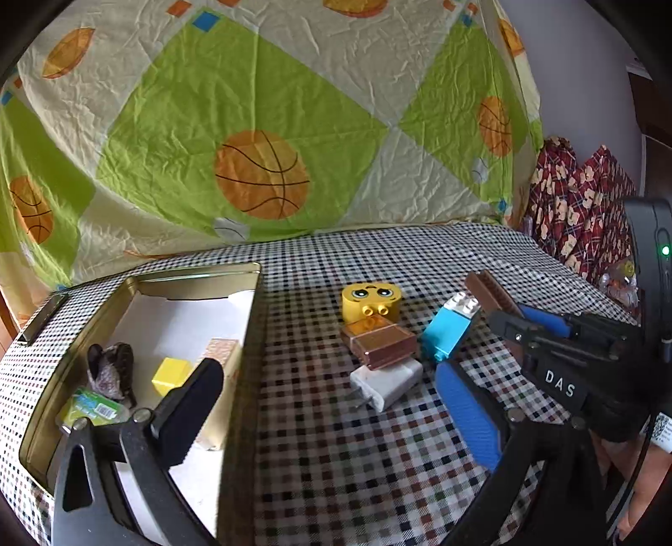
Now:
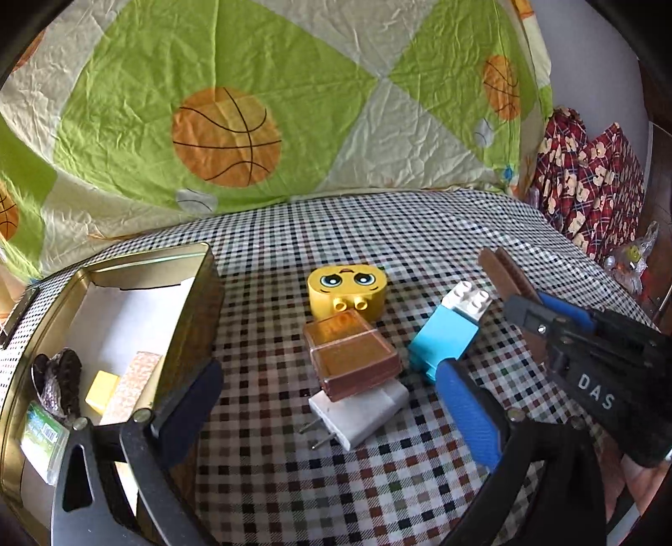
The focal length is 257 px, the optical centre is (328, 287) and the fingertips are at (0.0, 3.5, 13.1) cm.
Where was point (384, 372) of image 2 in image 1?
[406, 347]
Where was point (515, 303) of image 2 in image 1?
[496, 317]
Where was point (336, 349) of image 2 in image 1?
[369, 336]
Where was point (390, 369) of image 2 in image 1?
[411, 346]
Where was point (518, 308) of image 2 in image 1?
[499, 320]
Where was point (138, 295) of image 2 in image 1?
[187, 304]
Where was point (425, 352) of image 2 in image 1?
[434, 338]
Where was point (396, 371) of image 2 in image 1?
[414, 348]
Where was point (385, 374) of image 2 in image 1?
[407, 349]
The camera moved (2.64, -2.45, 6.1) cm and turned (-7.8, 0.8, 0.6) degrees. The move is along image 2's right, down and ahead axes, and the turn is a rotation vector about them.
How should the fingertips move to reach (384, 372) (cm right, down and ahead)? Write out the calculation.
Match in image 1: (406, 347)
Lens distortion: small
With the camera's turn undone = (406, 347) rotated by (7.8, -0.8, -0.6) degrees = (401, 310)
Parallax in y = 310 - 372 = -62 px
Pixels from centre = 310 - 287 = 23 px
Depth = (focal length * move down - pixels from centre * move ahead) / parallax = (257 * (-2.45) - 23 * 6.1) / (-62) = (-629.65 - 140.3) / (-62) = -769.95 / (-62) = 12.4 cm
Right of the camera: about 2.9 cm
Down from the camera: about 4.3 cm
From the fingertips = (right, down, depth) - fingertips = (2.9, 4.3, 12.4) - (0.0, 3.5, 13.1) = (2.9, 0.8, -0.7) cm
Would closing now pinch that exact spot? maybe
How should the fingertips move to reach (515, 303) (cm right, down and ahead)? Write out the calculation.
Match in image 1: (496, 317)
Lens distortion: significant, but it mostly cancels in the depth
With the camera's turn undone = (496, 317) rotated by (7.8, -0.8, -0.6) degrees = (490, 280)
Parallax in x = 490 - 515 = -25 px
Pixels from centre = 490 - 328 = 162 px
Depth = (focal length * move right - pixels from centre * move ahead) / parallax = (257 * 2.64 - 162 * 6.1) / (-25) = (678.48 - 988.2) / (-25) = -309.72 / (-25) = 12.4 cm
Right of the camera: about 11.1 cm
Down from the camera: about 1.0 cm
From the fingertips = (right, down, depth) - fingertips = (11.1, 1.0, 12.4) - (0.0, 3.5, 13.1) = (11.1, -2.5, -0.7) cm
Would closing now pinch that exact spot? no
